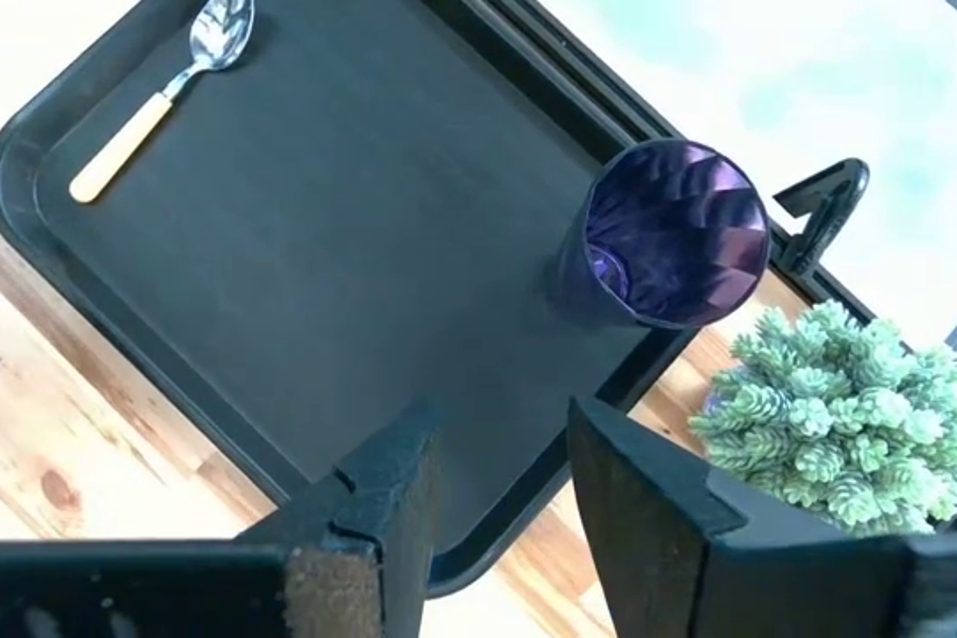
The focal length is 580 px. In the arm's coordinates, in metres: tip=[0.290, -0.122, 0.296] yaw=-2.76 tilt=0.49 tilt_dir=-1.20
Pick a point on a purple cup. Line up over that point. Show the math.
Purple cup: at (667, 245)
Spot straight below the gripper: (471, 401)
Gap right in the image ≈ 0.119 m
Gap up in the image ≈ 0.096 m
Image right, in the arm's axes = (cos(yaw), sin(yaw)) = (cos(-2.76), sin(-2.76)) = (-0.928, -0.372)
Image up, in the arm's axes = (-sin(yaw), cos(yaw)) = (0.372, -0.928)
Move = gap right · image right + gap up · image up = 0.119 · (-0.928, -0.372) + 0.096 · (0.372, -0.928) = (-0.075, -0.133) m
Target = tip + move = (0.290, -0.122) + (-0.075, -0.133) = (0.215, -0.255) m
Length of the move = √((-0.075)² + (-0.133)²) = 0.153 m
Lined up before moving (within 0.02 m)? 0.153 ≥ 0.02, so no
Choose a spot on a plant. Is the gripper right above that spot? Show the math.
Plant: at (837, 422)
Spot straight below the gripper: (471, 401)
Gap right in the image ≈ 0.183 m
Gap up in the image ≈ -0.010 m
Image right, in the arm's axes = (cos(yaw), sin(yaw)) = (cos(-2.76), sin(-2.76)) = (-0.928, -0.372)
Image up, in the arm's axes = (-sin(yaw), cos(yaw)) = (0.372, -0.928)
Move = gap right · image right + gap up · image up = 0.183 · (-0.928, -0.372) + (-0.010) · (0.372, -0.928) = (-0.174, -0.059) m
Target = tip + move = (0.290, -0.122) + (-0.174, -0.059) = (0.116, -0.181) m
Length of the move = √((-0.174)² + (-0.059)²) = 0.184 m
Lined up (within 0.02 m)? 0.184 ≥ 0.02, so no
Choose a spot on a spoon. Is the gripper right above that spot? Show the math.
Spoon: at (222, 25)
Spot straight below the gripper: (471, 401)
Gap right in the image ≈ -0.185 m
Gap up in the image ≈ 0.277 m
Image right, in the arm's axes = (cos(yaw), sin(yaw)) = (cos(-2.76), sin(-2.76)) = (-0.928, -0.372)
Image up, in the arm's axes = (-sin(yaw), cos(yaw)) = (0.372, -0.928)
Move = gap right · image right + gap up · image up = -0.185 · (-0.928, -0.372) + 0.277 · (0.372, -0.928) = (0.275, -0.188) m
Target = tip + move = (0.290, -0.122) + (0.275, -0.188) = (0.565, -0.310) m
Length of the move = √(0.275² + (-0.188)²) = 0.333 m
Lined up (within 0.02 m)? 0.333 ≥ 0.02, so no
